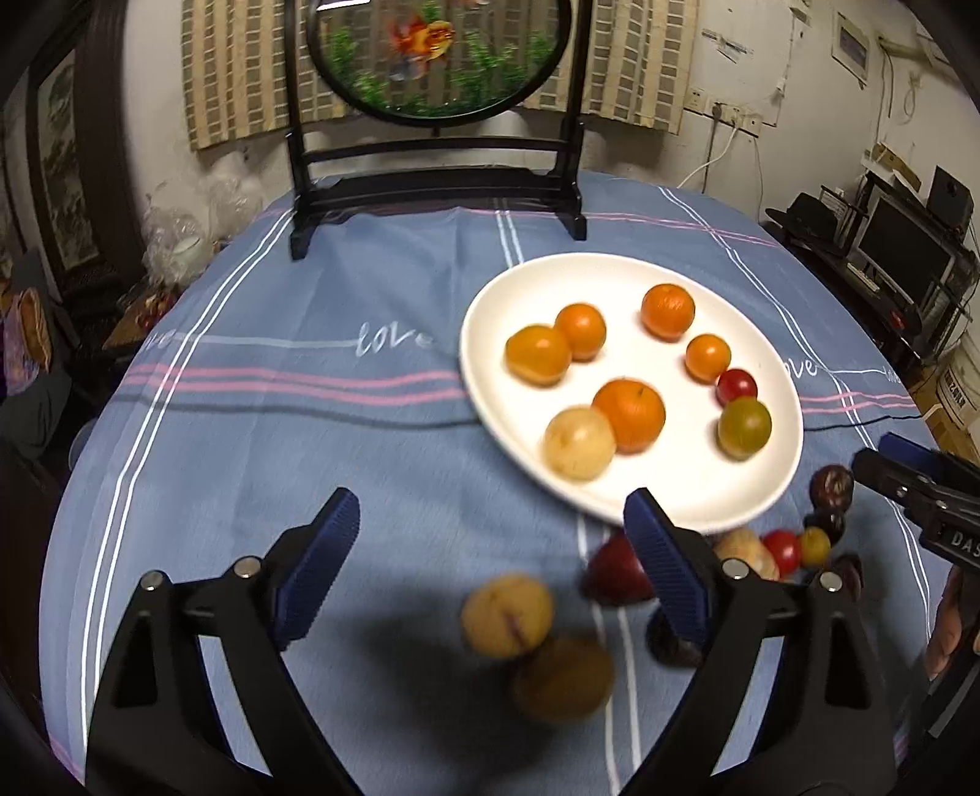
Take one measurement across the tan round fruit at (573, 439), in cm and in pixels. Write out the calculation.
Physical size ≈ 3.8 cm
Opposite edges: (547, 426), (612, 459)
Apparent size = √((612 − 547)² + (459 − 426)²) = 73 px
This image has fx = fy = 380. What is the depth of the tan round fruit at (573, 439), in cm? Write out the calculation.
Depth = focal length × physical size ÷ apparent size = 380 × 3.8 ÷ 73 = 19.8 cm
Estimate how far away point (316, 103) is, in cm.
67.7
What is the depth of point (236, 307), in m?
0.29
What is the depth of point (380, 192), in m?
0.41
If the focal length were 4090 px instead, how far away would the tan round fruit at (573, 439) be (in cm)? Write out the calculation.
Depth = focal length × physical size ÷ apparent size = 4090 × 3.8 ÷ 73 = 212.9 cm
